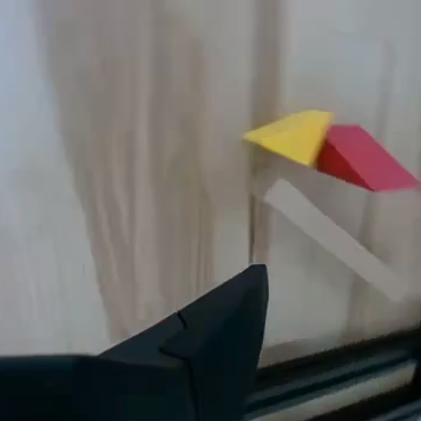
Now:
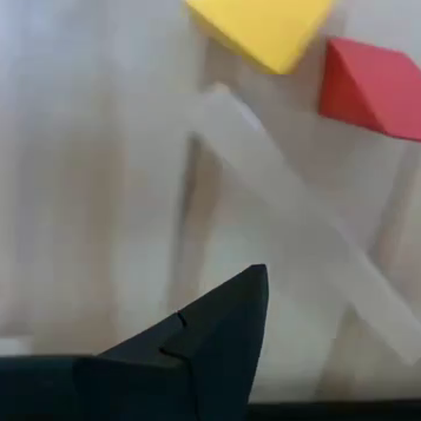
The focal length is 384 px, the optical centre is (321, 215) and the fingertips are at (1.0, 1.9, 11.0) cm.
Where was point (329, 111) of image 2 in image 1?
[325, 170]
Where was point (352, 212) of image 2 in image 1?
[345, 219]
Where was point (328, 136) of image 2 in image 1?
[323, 180]
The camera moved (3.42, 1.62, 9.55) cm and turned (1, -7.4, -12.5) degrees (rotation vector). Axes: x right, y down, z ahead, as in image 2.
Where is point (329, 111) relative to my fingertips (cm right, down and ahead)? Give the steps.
Match in image 1: (325, 170)
Lens distortion: small
With the camera's turn undone = (325, 170) rotated by (-1, 7.4, 12.5) degrees = (384, 184)
Shift in y = 184 − 111 = 73 px
Pixels from centre = 184 − 215 = -31 px
Depth = (focal length × move down − pixels from centre × move ahead) ÷ shift = (384 × 1.62 − (-31) × 9.55) ÷ 73 = (622.08 − (-296.05)) ÷ 73 = 918.13 ÷ 73 = 12.6 cm
Right of the camera = (x − centre x) × depth ÷ focal length = (329 − 321) × 12.6 ÷ 384 = 0.3 cm
Down from the camera = (y − centre y) × depth ÷ focal length = (111 − 215) × 12.6 ÷ 384 = -3.4 cm
From the fingertips = (right, down, depth) − fingertips = (0.3, -3.4, 12.6) − (1.0, 1.9, 11.0) = (-0.7, -5.3, 1.6) cm
Is that point where the fingertips would close? no
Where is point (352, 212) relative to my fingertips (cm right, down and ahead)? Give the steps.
Match in image 1: (345, 219)
Lens distortion: small
With the camera's turn undone = (345, 219) rotated by (-1, 7.4, 12.5) degrees = (393, 236)
Shift in x = 393 − 352 = 41 px
Pixels from centre = 393 − 321 = 72 px
Depth = (focal length × move right − pixels from centre × move ahead) ÷ shift = (384 × 3.42 − 72 × 9.55) ÷ 41 = (1313.28 − 687.6) ÷ 41 = 625.68 ÷ 41 = 15.3 cm
Right of the camera = (x − centre x) × depth ÷ focal length = (352 − 321) × 15.3 ÷ 384 = 1.2 cm
Down from the camera = (y − centre y) × depth ÷ focal length = (212 − 215) × 15.3 ÷ 384 = -0.1 cm
From the fingertips = (right, down, depth) − fingertips = (1.2, -0.1, 15.3) − (1.0, 1.9, 11.0) = (0.2, -2.0, 4.3) cm
Is that point where the fingertips would close? no
